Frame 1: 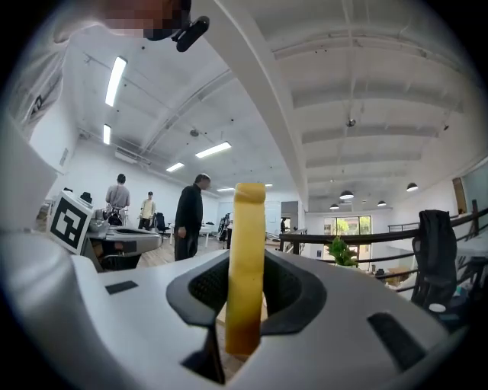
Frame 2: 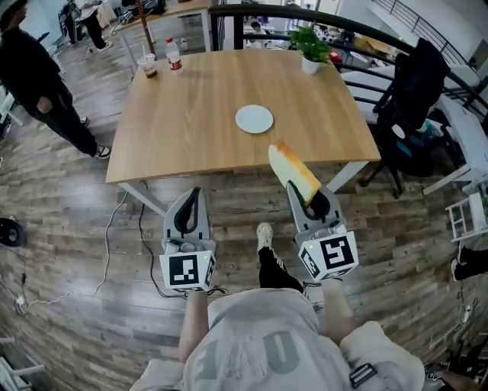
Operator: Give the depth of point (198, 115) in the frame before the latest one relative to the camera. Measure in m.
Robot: Around 2.65 m.
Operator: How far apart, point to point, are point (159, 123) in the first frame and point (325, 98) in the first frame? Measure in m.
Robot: The distance is about 4.24 m.
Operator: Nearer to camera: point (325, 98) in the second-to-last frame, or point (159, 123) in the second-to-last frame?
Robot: Point (325, 98) in the second-to-last frame is nearer the lens.
